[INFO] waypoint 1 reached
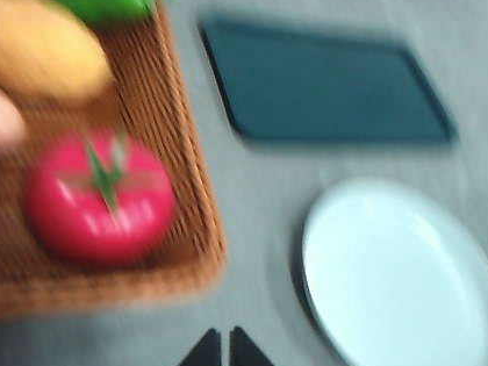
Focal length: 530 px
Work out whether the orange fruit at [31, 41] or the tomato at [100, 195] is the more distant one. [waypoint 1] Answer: The orange fruit.
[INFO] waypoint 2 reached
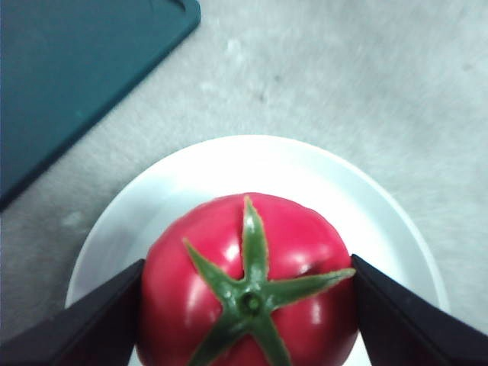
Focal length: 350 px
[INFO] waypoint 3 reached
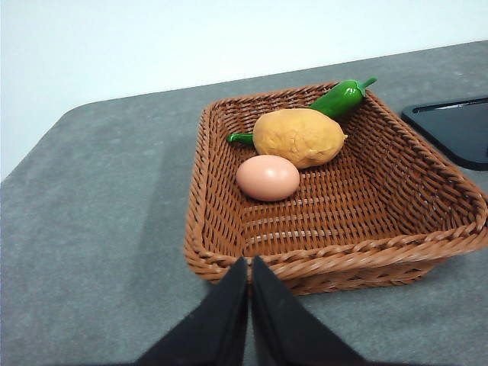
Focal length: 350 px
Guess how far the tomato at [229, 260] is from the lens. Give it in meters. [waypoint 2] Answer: 0.110 m.
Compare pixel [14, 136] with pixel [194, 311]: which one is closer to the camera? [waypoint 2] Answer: Pixel [194, 311].
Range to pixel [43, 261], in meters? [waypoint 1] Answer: 0.311 m.
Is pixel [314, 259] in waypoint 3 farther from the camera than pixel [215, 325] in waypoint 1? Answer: No.
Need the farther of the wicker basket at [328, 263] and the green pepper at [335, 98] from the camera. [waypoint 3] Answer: The green pepper.
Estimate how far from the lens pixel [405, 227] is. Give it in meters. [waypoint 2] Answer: 0.203 m.
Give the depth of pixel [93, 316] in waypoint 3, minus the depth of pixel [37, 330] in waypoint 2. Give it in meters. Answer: 0.178 m.
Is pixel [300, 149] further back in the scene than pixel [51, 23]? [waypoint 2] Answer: No.
